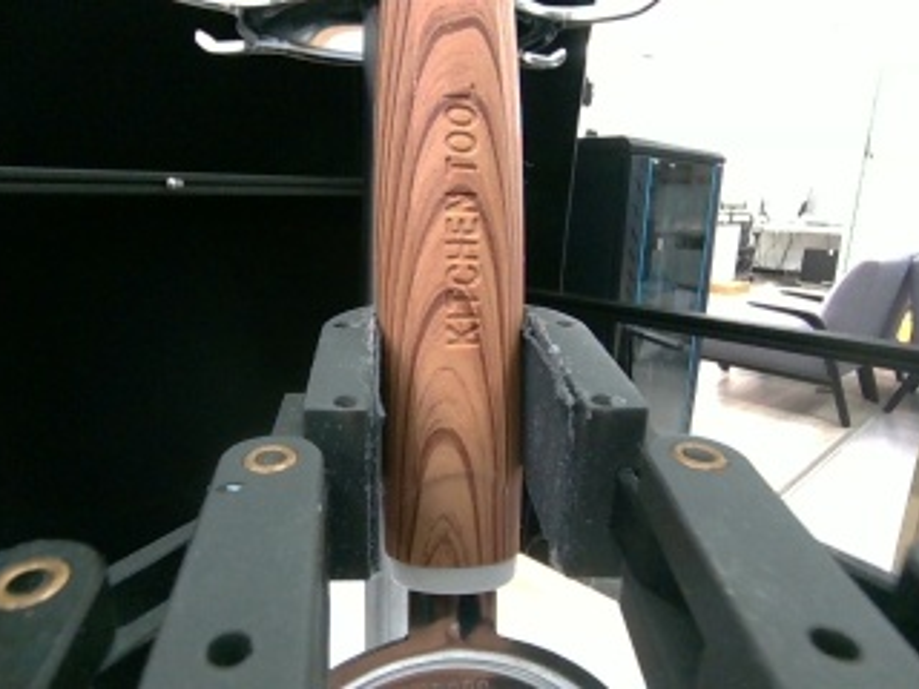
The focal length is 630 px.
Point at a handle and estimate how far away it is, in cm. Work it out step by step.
Location: (449, 153)
Opposite edges: (377, 297), (521, 297)
Size in the image = 521 - 377 = 144 px
Physical size ~ 2.2 cm
Distance from the camera = focal length * physical size / size in the image = 630 * 2.2 / 144 = 9.6 cm
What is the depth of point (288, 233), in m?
1.283
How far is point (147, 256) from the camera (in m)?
1.107
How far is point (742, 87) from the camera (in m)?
4.180
